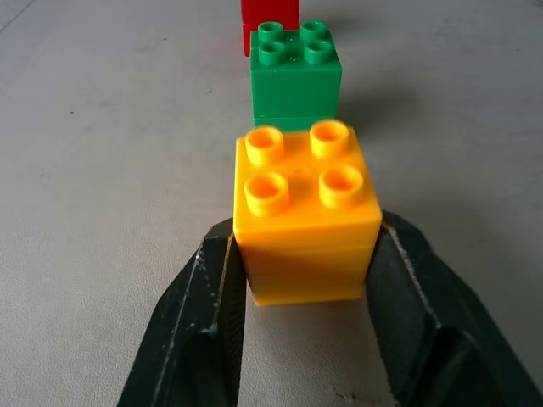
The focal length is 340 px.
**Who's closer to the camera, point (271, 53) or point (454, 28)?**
point (271, 53)

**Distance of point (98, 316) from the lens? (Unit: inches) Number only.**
4.1

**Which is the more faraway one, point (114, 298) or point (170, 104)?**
point (170, 104)

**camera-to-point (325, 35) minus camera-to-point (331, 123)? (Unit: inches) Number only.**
1.7

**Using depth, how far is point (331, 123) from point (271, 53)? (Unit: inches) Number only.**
1.9

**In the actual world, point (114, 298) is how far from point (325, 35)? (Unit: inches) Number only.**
4.9

